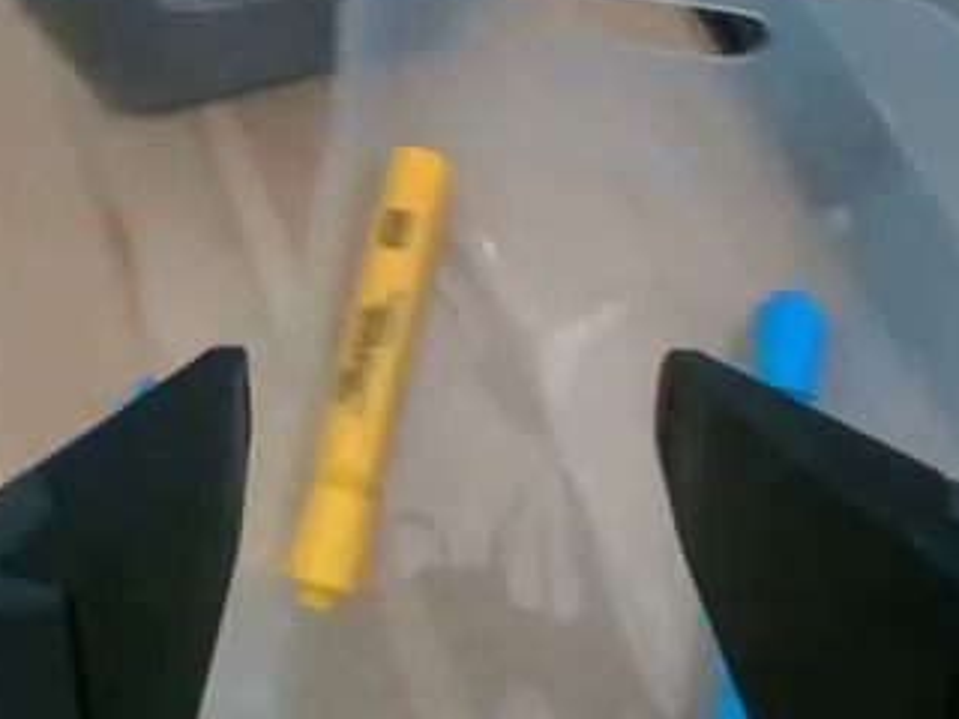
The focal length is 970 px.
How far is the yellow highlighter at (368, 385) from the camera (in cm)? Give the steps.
True size ≈ 12.1 cm
Endpoints: (316, 605), (425, 151)
Size in the image = √((425 - 316)² + (605 - 151)²) = 467 px
Depth = focal length · true size / size in the image = 970 · 12.1 / 467 = 25.1 cm
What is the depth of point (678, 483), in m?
0.10
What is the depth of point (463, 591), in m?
0.25
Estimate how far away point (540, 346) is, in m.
0.27
